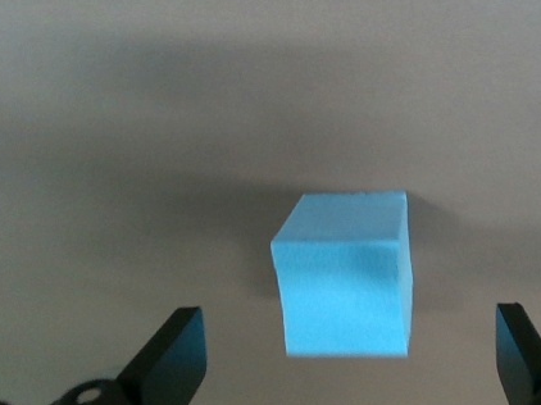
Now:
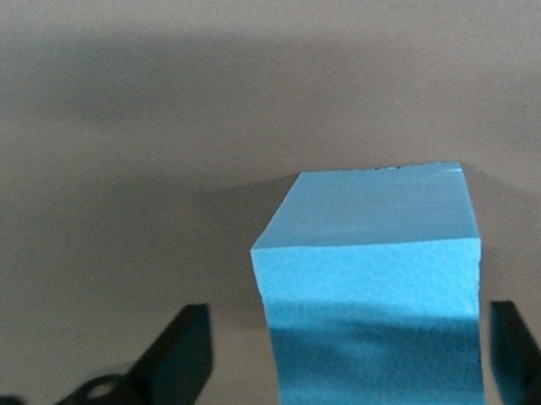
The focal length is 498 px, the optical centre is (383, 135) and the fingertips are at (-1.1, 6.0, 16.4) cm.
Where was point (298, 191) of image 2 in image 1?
[303, 202]
